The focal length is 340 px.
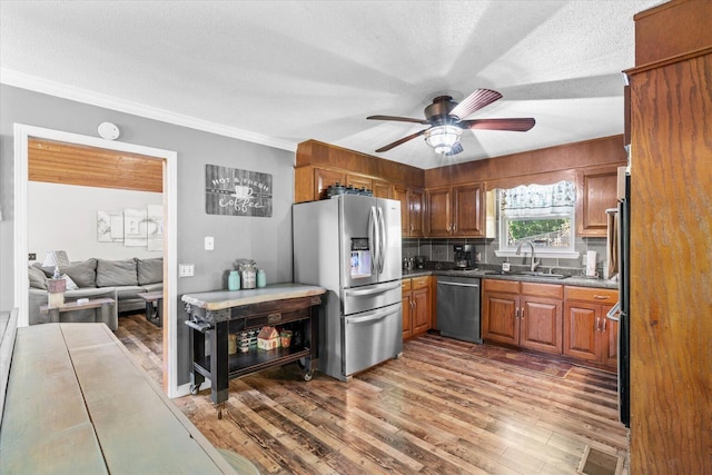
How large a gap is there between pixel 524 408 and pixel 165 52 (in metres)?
3.36

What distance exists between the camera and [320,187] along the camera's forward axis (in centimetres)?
360

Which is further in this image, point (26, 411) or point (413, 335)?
point (413, 335)

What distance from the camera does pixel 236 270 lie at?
10.5ft

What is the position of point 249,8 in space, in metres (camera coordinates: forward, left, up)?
(1.54, 0.48, 1.03)

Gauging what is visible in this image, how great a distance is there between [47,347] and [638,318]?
2278 millimetres

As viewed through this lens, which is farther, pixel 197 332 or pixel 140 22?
pixel 197 332

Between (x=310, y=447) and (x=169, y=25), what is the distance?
2468 mm

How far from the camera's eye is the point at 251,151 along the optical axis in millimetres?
3363

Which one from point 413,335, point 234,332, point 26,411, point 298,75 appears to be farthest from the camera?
point 413,335

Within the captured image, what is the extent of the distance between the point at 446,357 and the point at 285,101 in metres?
2.97

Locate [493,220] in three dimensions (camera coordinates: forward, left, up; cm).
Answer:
(453, -182, 22)

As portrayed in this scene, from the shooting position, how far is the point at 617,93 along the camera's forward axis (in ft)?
7.91

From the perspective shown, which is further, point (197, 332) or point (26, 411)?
point (197, 332)

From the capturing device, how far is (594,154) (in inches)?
141

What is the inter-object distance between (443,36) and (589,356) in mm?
3316

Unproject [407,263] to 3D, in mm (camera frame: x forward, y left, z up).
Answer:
(5012, -758, -375)

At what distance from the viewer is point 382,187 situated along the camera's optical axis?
14.2ft

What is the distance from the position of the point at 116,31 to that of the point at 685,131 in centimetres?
253

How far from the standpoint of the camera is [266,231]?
3461mm

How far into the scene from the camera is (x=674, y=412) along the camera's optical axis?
126 centimetres

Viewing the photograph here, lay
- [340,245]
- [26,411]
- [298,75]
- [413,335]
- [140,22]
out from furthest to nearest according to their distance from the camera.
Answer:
[413,335], [340,245], [298,75], [140,22], [26,411]

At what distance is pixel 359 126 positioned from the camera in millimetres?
3098
